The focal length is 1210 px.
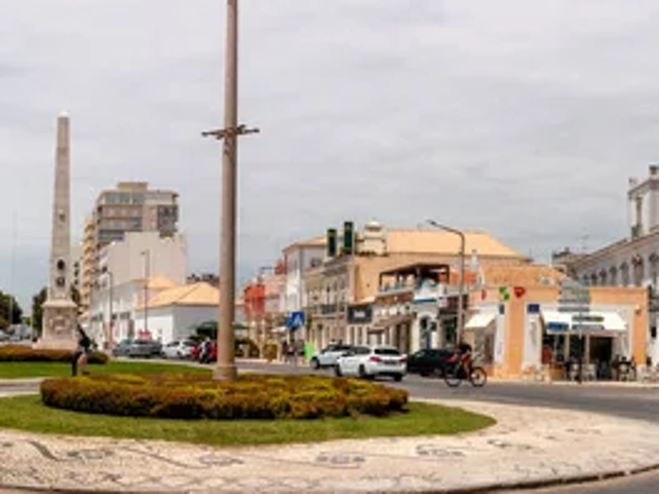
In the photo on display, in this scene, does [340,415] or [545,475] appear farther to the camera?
[340,415]

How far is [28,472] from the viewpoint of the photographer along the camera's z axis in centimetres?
1368

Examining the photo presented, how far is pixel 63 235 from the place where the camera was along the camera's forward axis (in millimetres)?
53133

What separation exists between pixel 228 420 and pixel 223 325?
3052 millimetres

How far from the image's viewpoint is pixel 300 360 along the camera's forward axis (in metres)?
78.7

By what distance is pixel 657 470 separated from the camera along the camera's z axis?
16601 mm

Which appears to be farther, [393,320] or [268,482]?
[393,320]

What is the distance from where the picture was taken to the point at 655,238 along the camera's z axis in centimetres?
6672

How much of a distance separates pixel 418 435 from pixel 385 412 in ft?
7.32

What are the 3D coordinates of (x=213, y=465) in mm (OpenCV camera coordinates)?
(-1401, 2634, 14511)

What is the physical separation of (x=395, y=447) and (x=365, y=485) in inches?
137

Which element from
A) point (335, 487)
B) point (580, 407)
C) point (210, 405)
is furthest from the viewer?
point (580, 407)

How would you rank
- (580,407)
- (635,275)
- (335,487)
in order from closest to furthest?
1. (335,487)
2. (580,407)
3. (635,275)

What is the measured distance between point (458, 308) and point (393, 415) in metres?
40.6

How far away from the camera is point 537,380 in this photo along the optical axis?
52.9 metres

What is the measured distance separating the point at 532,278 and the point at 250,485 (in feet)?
156

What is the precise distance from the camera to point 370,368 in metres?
46.8

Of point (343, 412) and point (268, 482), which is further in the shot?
point (343, 412)

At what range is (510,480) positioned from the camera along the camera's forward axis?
14333mm

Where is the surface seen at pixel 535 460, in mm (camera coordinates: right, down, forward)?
(2780, 2884, 16372)

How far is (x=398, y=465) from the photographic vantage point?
1518cm

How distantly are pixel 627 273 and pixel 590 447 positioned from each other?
55.7m

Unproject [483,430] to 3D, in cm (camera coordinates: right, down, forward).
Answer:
(256, 307, 2023)
